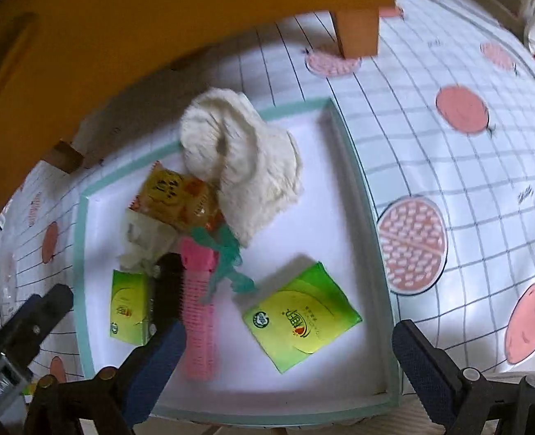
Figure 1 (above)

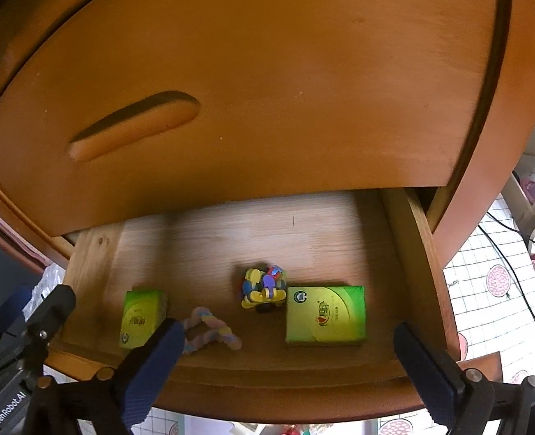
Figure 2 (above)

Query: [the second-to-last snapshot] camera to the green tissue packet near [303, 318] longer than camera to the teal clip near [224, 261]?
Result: no
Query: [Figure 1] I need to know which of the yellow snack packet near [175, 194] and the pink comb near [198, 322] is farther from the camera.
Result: the yellow snack packet
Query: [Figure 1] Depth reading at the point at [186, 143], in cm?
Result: approximately 18 centimetres
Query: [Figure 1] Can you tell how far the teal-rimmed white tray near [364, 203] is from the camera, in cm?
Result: approximately 16 centimetres
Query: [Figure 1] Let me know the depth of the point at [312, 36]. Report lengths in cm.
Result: approximately 26 centimetres
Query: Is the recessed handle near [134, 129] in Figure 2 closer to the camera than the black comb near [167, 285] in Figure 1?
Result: yes
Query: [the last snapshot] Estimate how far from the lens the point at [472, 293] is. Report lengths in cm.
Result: approximately 31 centimetres
